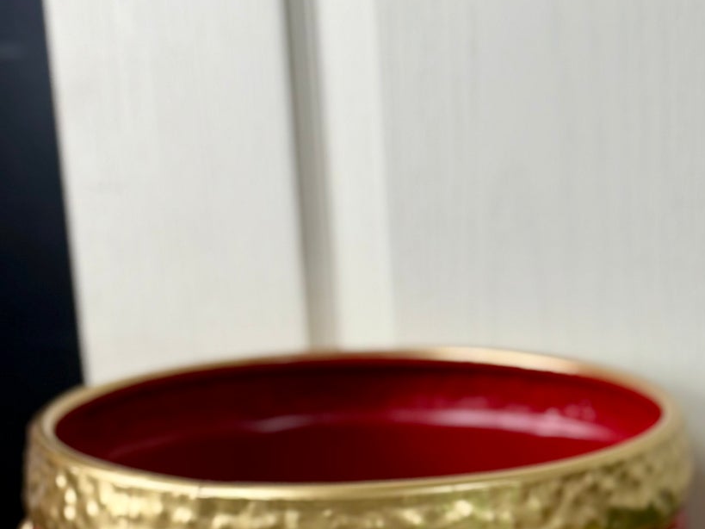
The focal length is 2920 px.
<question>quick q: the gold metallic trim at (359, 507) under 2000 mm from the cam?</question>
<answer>yes</answer>
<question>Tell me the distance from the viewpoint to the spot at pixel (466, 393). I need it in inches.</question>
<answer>37.9</answer>
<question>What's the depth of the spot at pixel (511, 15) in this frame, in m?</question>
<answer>0.925</answer>
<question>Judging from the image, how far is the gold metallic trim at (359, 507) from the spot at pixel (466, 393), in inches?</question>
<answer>6.6</answer>
